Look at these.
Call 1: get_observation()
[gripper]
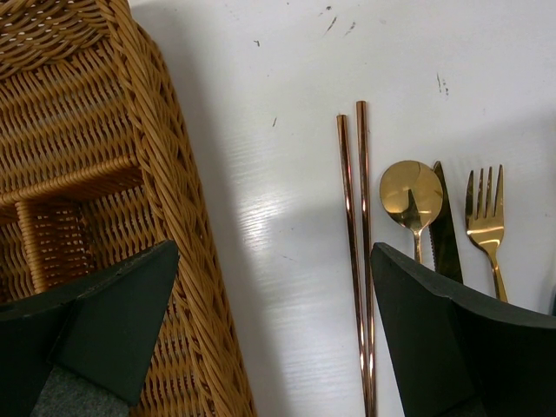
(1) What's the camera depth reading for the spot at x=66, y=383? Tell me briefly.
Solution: About 0.076 meters.
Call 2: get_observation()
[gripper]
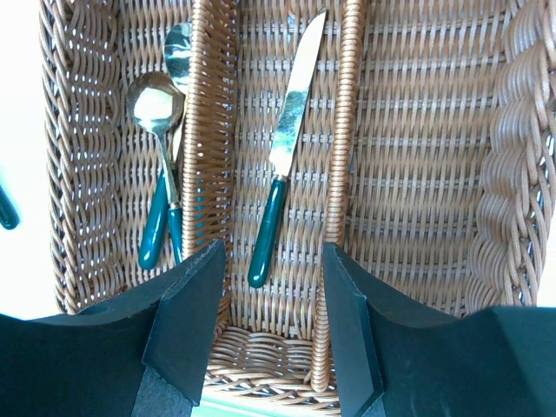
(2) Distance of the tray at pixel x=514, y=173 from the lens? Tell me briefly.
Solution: 0.177 meters.
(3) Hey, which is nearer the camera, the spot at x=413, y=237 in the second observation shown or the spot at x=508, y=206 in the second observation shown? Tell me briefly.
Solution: The spot at x=508, y=206 in the second observation shown is the nearer one.
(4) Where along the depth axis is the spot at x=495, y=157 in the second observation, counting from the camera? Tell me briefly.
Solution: Depth: 0.202 meters.
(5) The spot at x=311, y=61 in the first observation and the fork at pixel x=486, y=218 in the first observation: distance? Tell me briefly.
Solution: Somewhere around 0.160 meters.
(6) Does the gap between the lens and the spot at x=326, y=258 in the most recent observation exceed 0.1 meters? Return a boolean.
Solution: True
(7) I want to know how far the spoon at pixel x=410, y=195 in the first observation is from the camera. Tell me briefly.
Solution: The spoon at pixel x=410, y=195 in the first observation sits about 0.227 meters away.
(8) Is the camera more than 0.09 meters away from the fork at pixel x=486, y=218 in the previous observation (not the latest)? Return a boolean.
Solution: True
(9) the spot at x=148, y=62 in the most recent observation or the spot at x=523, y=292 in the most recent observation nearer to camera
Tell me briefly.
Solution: The spot at x=523, y=292 in the most recent observation, I think.
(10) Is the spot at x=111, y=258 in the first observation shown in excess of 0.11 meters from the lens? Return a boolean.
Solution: True
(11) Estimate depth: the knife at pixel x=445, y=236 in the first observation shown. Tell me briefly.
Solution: 0.228 meters, roughly.
